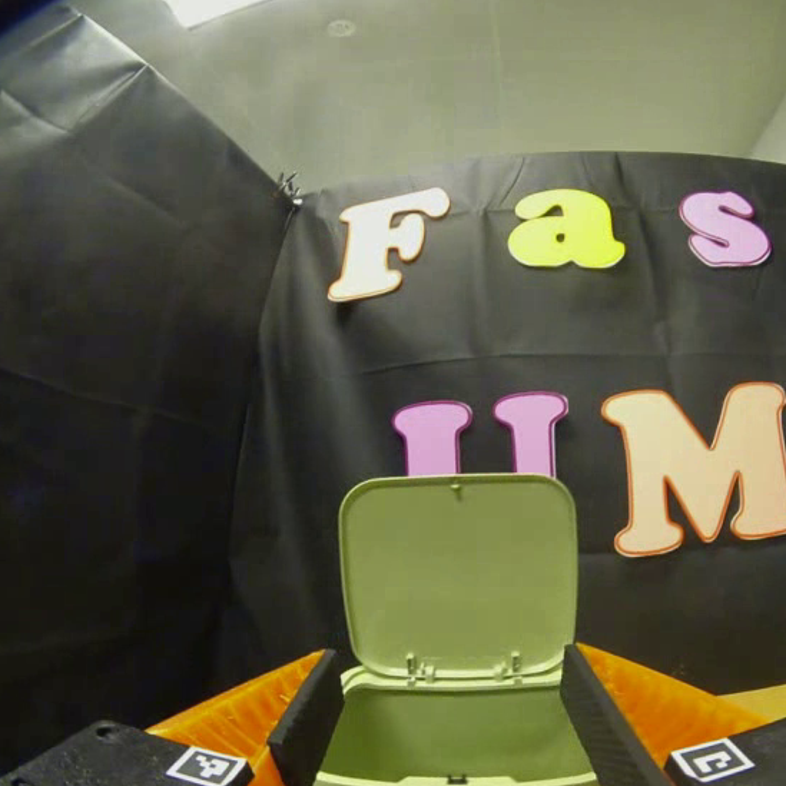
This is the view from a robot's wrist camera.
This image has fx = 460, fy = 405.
### what's the camera-frame offset from the pale green plastic desktop bin @ <450, 622> to the bin lid @ <457, 540> (left/right, up/down, forward/back)?
6 millimetres to the right, 78 millimetres up, 1 millimetre forward.

### Is a finger opening of 340 millimetres wide enough for the bin lid?
Yes.

